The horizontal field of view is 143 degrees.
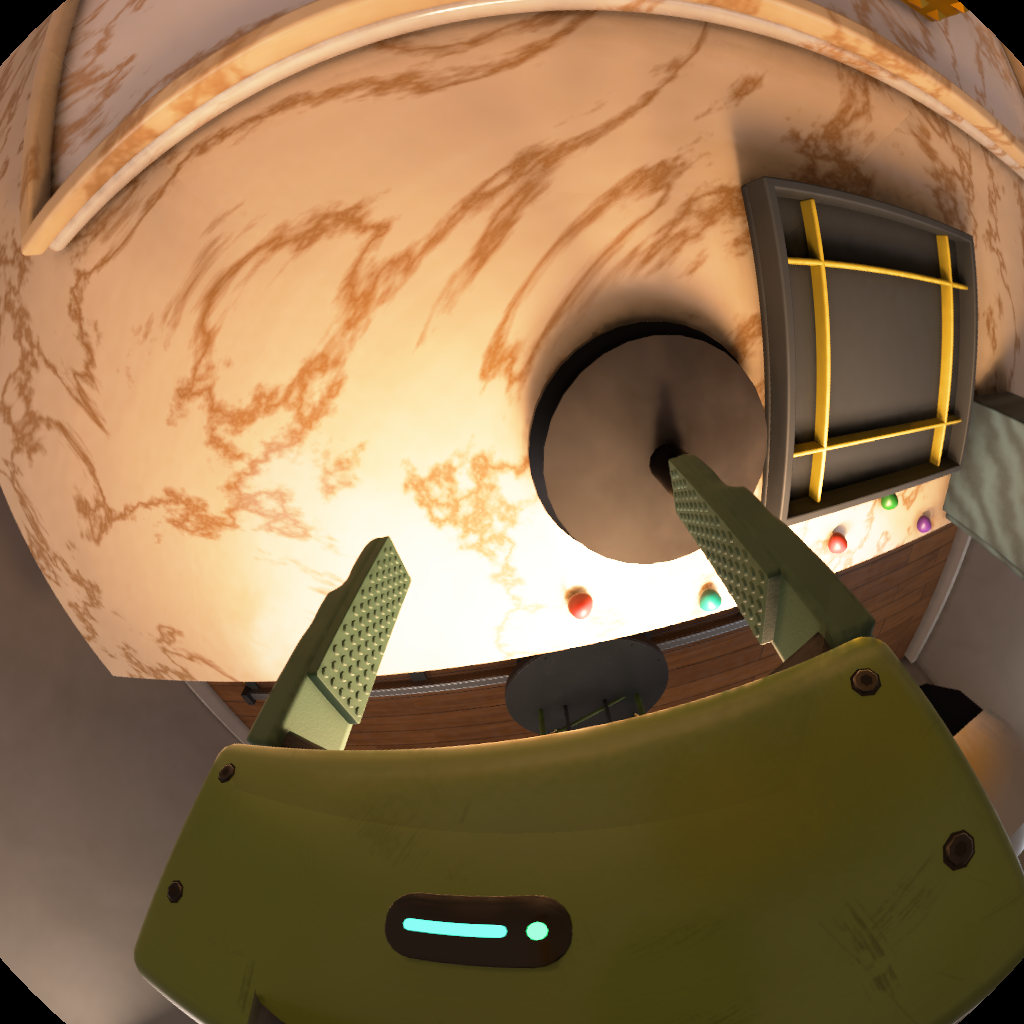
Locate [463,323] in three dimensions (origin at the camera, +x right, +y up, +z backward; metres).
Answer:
(-0.028, 0.109, -0.218)

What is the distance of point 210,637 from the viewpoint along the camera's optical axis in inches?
13.01

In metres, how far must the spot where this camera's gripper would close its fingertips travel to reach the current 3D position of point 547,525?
0.136

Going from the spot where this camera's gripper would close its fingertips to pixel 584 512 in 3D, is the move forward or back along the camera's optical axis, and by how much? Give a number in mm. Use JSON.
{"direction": "forward", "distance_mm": 99}

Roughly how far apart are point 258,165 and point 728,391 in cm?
32.8

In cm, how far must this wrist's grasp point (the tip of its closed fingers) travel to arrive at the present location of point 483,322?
13.7

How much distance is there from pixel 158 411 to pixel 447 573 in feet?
0.870

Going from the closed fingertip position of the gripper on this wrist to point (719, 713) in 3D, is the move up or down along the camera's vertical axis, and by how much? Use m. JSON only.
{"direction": "down", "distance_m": 0.018}

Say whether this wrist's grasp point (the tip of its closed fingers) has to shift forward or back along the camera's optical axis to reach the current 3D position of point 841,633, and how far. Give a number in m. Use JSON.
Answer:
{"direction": "back", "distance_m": 0.095}

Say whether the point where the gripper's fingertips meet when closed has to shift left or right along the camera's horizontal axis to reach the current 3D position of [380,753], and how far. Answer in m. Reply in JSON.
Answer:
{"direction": "left", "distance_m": 0.025}

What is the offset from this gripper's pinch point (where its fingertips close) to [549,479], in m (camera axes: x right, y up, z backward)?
(0.015, 0.023, -0.090)

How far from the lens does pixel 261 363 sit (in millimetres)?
219

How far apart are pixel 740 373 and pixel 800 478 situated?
117 mm

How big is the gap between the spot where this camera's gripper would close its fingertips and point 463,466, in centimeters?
12.4

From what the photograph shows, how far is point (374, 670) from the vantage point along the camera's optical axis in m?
0.112

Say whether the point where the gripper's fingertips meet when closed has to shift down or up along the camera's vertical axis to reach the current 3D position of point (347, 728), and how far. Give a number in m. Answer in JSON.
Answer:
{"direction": "down", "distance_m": 0.055}

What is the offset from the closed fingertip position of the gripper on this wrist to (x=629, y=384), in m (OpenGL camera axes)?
(0.057, 0.074, -0.063)

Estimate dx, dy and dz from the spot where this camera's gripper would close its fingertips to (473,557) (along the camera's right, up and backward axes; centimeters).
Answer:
(-3.4, -2.8, -14.5)

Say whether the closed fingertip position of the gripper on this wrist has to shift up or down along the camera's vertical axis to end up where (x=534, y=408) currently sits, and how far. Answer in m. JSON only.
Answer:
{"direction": "up", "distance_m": 0.067}

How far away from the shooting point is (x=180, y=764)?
44.69 inches
